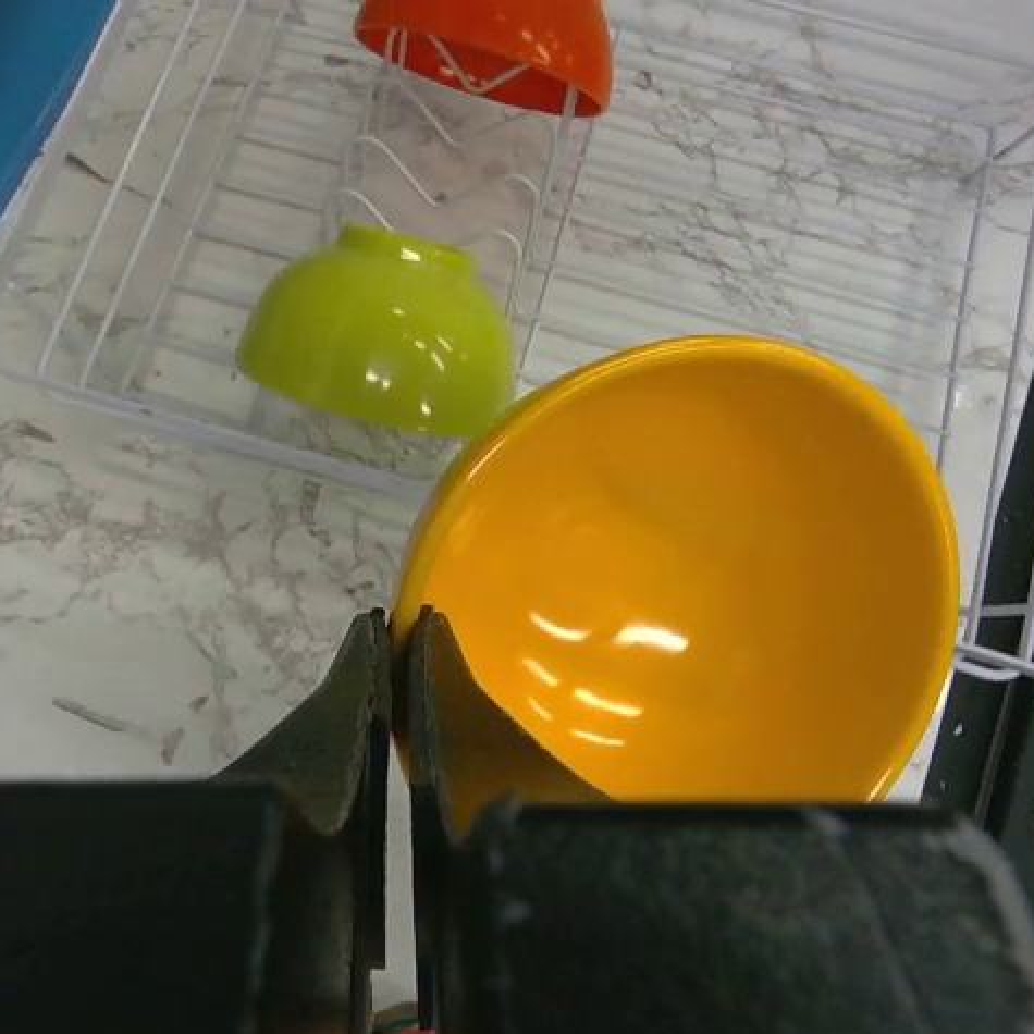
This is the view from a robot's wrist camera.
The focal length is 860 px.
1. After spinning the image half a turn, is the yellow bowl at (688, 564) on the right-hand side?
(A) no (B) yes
A
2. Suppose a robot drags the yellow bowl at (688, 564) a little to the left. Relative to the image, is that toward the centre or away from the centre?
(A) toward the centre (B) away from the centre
A
